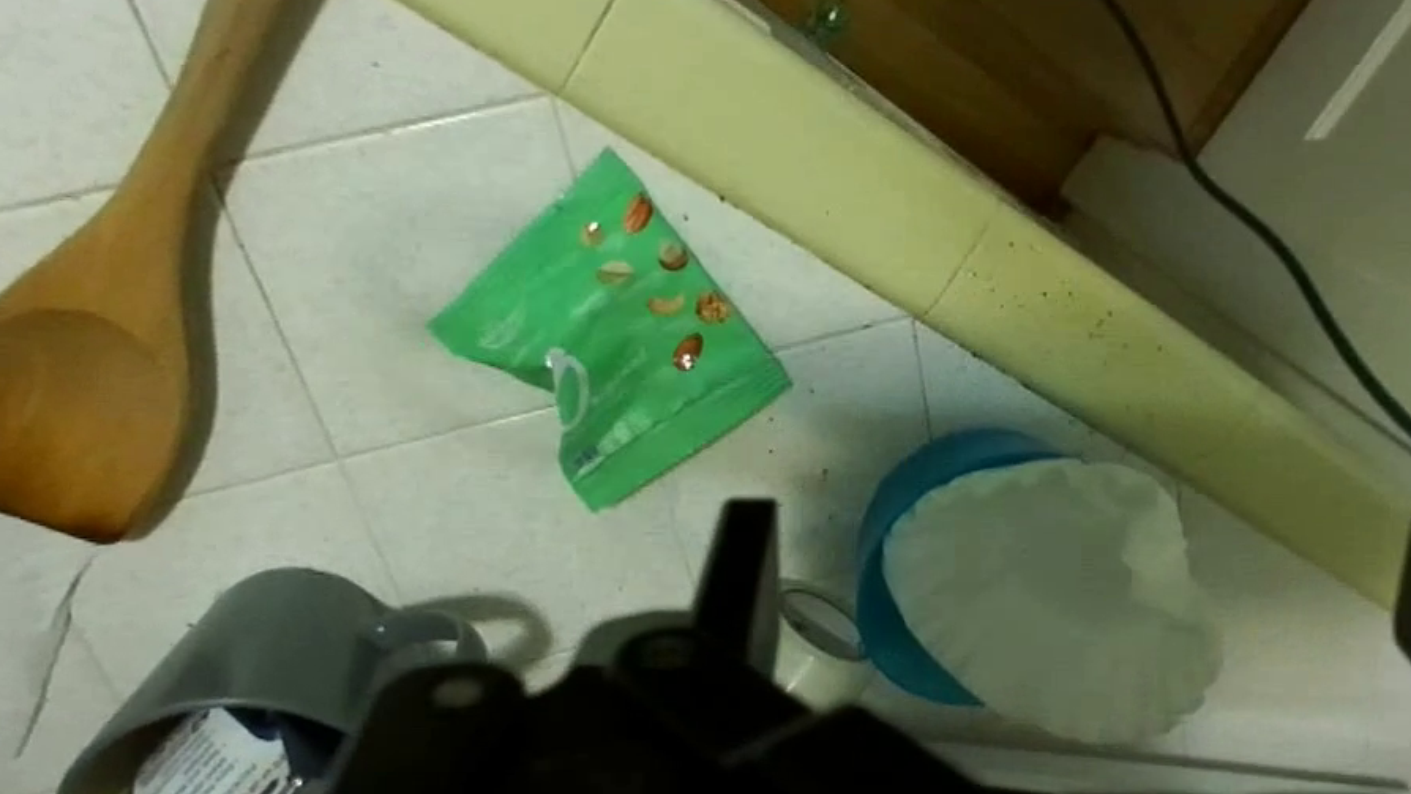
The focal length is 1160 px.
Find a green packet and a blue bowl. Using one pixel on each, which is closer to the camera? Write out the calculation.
Green packet: at (617, 338), depth: about 39.7 cm
Blue bowl: at (879, 621), depth: about 46.3 cm
Comparison: 39.7 < 46.3
Answer: green packet
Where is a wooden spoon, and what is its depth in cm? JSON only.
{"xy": [82, 384], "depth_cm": 36.4}
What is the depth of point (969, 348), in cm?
45.3
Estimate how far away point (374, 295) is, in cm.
38.9
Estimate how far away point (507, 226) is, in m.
0.387
